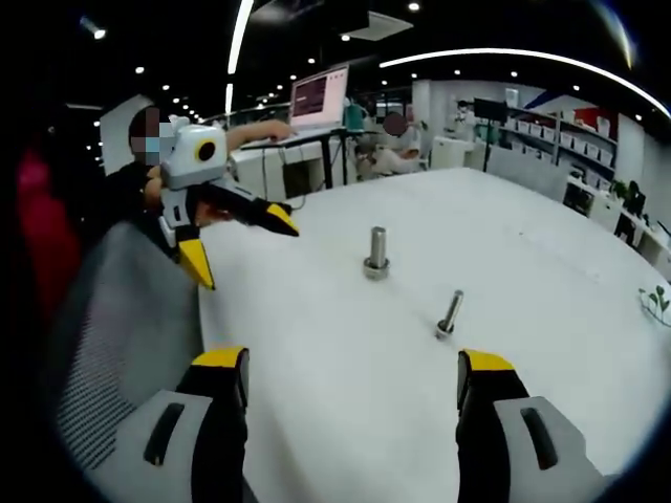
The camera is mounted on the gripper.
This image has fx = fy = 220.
the spot at (199, 271) compared to the spot at (289, 308), nearer: the spot at (199, 271)
farther target (the spot at (453, 195), the spot at (405, 141)): the spot at (405, 141)
camera-to-spot at (405, 153) distance: 2116 mm
measured depth of the spot at (185, 103): 3369 mm
depth at the spot at (475, 280): 275 mm
